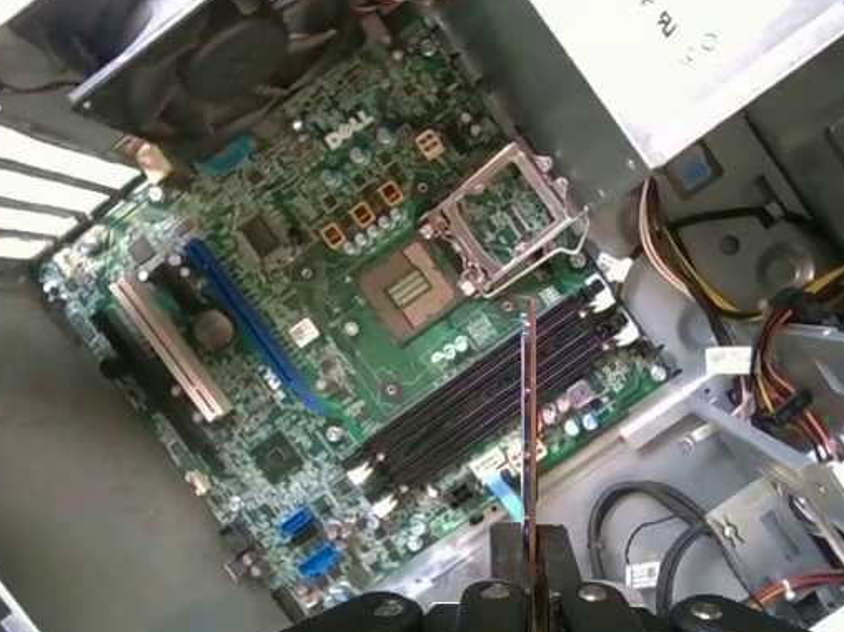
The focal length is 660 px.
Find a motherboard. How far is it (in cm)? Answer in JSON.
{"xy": [303, 311], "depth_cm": 34.4}
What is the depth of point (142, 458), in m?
0.338
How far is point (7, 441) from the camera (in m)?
0.271
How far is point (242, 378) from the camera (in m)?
0.347
